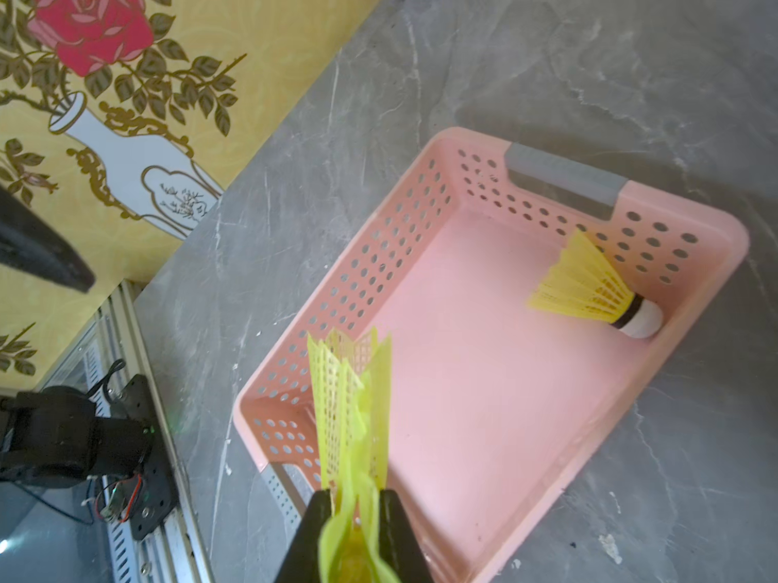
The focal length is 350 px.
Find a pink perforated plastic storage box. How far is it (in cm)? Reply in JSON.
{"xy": [517, 384], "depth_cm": 27.6}
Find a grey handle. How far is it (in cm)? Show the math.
Position in the image: (541, 172)
Endpoints: (505, 159), (616, 199)
Size in the image = sqrt((616 - 505)^2 + (199 - 159)^2) = 118 px
Real size: about 7.6 cm
Distance = focal length * real size / size in the image = 350 * 7.6 / 118 = 22.5 cm
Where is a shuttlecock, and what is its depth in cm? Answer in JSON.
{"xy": [582, 288], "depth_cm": 23.9}
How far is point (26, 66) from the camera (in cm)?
41.8
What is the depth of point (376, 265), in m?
0.325
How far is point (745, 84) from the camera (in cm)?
27.6
